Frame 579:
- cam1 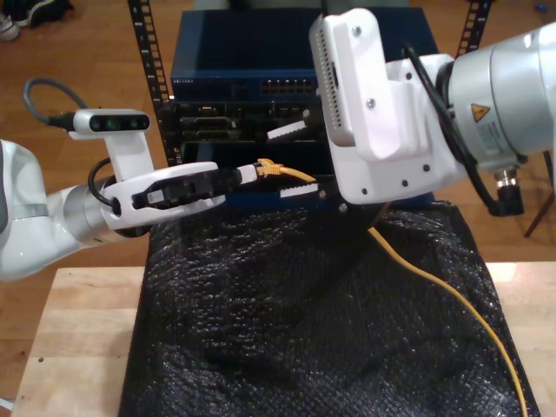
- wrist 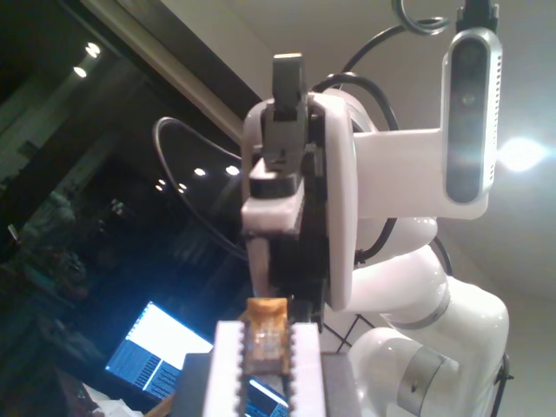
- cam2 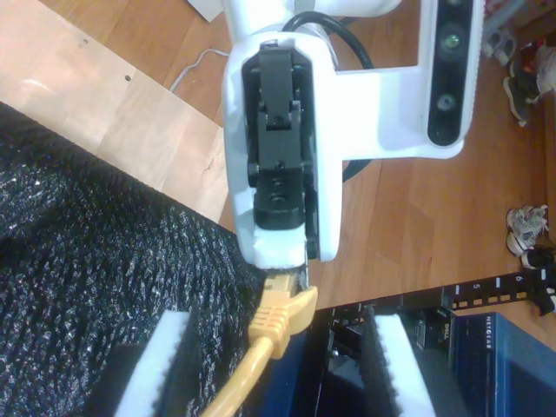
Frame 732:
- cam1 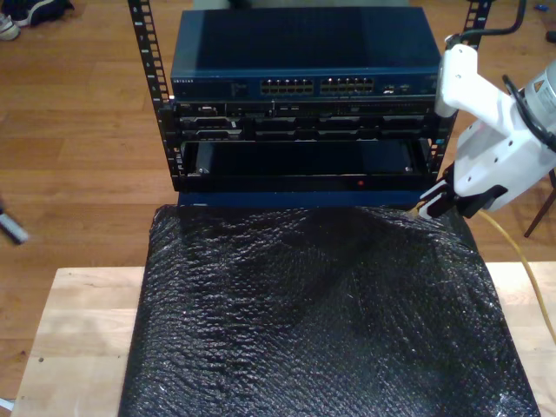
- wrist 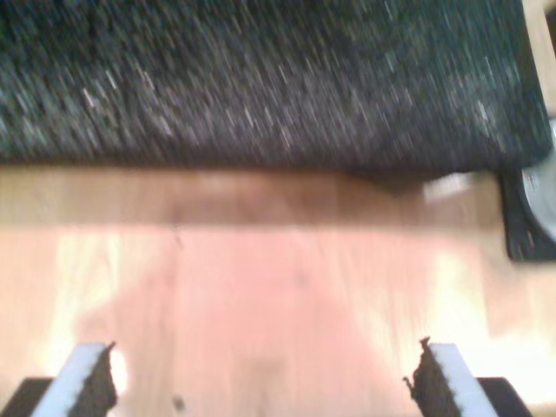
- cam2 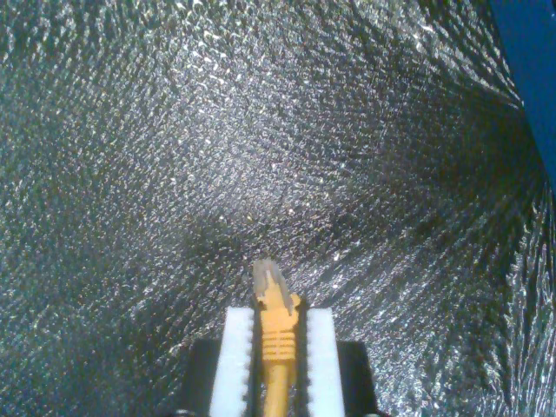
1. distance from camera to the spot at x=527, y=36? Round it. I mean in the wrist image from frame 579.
1.9 m.
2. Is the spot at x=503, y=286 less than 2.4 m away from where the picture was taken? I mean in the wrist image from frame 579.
no
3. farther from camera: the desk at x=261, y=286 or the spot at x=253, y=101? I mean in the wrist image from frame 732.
Probably the desk at x=261, y=286.
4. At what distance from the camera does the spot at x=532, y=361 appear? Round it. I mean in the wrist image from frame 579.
Close to 3.2 m.
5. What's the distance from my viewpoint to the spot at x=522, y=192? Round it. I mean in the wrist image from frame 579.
Close to 2.6 m.
